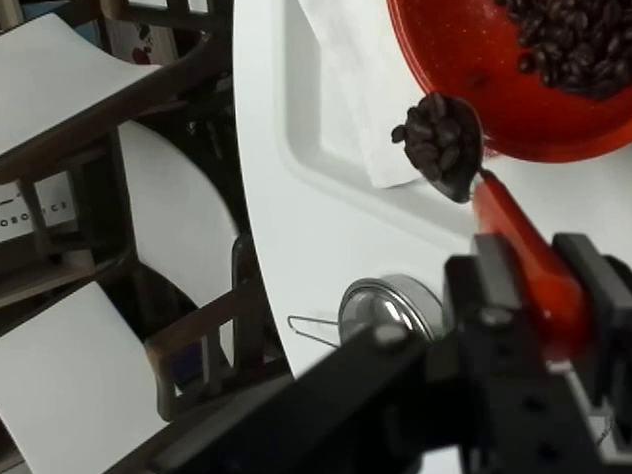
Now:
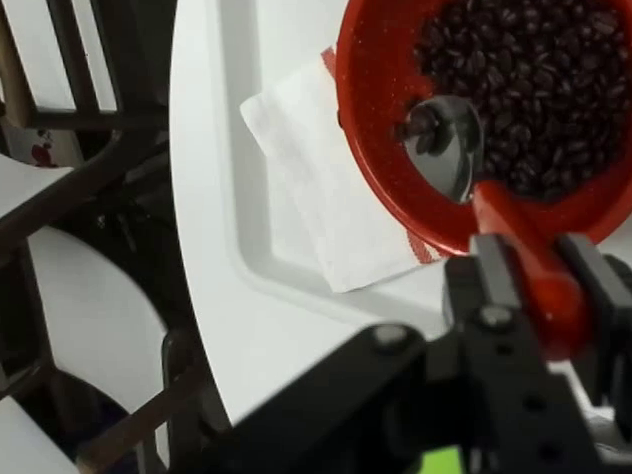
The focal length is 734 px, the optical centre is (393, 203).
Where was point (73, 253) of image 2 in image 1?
[160, 153]
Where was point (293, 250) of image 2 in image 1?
[339, 142]
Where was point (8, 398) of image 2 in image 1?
[94, 283]
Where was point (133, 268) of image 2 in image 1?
[213, 173]
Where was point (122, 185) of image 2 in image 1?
[213, 92]
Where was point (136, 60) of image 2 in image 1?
out of view
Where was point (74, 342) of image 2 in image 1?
[155, 240]
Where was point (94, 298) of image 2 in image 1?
[175, 197]
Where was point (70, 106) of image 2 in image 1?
[162, 3]
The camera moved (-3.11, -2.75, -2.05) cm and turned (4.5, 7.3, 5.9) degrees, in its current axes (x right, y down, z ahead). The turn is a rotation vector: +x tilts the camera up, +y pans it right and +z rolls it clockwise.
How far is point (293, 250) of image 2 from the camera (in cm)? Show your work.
In image 1: (339, 142)
Lens distortion: small
Without the rotation = (339, 142) rotated by (-4.5, -7.3, -5.9) degrees = (241, 210)
Shift in x = 241 - 293 = -52 px
Pixels from centre = 241 - 393 = -152 px
Depth = (focal length * move right - pixels from centre * move ahead) / shift = (734 * (-3.11) - (-152) * (-2.05)) / (-52) = (-2282.74 - 311.6) / (-52) = -2594.34 / (-52) = 49.9 cm
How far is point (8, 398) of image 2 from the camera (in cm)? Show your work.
In image 1: (94, 283)
Lens distortion: small
Without the rotation = (94, 283) rotated by (-4.5, -7.3, -5.9) degrees = (-13, 387)
Shift in x = -13 - 8 = -21 px
Pixels from centre = -13 - 393 = -406 px
Depth = (focal length * move right - pixels from centre * move ahead) / shift = (734 * (-3.11) - (-406) * (-2.05)) / (-21) = (-2282.74 - 832.3) / (-21) = -3115.04 / (-21) = 148.3 cm
